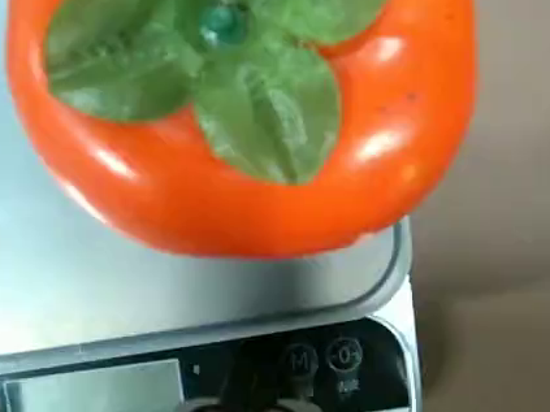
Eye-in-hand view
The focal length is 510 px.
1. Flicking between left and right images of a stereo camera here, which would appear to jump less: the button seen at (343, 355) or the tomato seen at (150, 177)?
The button.
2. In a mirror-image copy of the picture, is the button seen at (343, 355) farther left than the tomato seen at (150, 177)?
Yes.
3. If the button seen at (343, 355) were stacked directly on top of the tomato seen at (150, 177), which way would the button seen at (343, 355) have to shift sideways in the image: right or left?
Left.
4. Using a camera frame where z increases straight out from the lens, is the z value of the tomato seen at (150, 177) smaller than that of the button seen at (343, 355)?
Yes.
